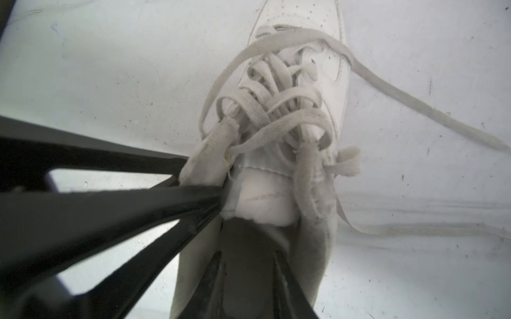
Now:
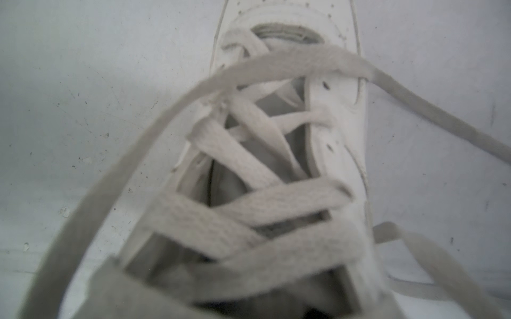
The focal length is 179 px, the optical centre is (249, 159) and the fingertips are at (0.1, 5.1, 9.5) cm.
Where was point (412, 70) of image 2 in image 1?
[371, 57]
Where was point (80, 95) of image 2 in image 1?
[134, 77]
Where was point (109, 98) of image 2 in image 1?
[155, 79]
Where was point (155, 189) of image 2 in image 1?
[184, 141]
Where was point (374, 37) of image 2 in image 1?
[347, 35]
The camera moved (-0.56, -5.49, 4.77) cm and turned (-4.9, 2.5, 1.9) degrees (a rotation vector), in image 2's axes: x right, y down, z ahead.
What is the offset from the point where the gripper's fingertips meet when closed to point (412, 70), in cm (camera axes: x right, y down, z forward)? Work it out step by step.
Match in image 1: (371, 57)
Lens distortion: small
Without the rotation = (371, 57) rotated by (4.9, -2.5, -1.9) degrees = (362, 35)
Parallax in x = 362 − 412 = -50 px
Pixels from centre = 362 − 249 = 113 px
Depth = (focal length × move right − pixels from centre × move ahead) / parallax = (179 × (-0.56) − 113 × 4.77) / (-50) = (-100.24 − 539.01) / (-50) = -639.25 / (-50) = 12.8 cm
Right of the camera ≈ 11.8 cm
Down from the camera ≈ -6.0 cm
Offset = (right, down, depth) − fingertips = (11.8, -6.0, 12.8) − (0.1, 5.1, 9.5) = (11.7, -11.1, 3.3) cm
Is that point where the fingertips would close? no
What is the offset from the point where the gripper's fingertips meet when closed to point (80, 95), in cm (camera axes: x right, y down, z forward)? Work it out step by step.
Match in image 1: (134, 77)
Lens distortion: small, but non-square pixels can throw off triangulation
Depth by eye ≈ 15.6 cm
Right of the camera ≈ -14.7 cm
Down from the camera ≈ -5.3 cm
Offset = (right, down, depth) − fingertips = (-14.7, -5.3, 15.6) − (0.1, 5.1, 9.5) = (-14.8, -10.4, 6.1) cm
Is that point where the fingertips would close? no
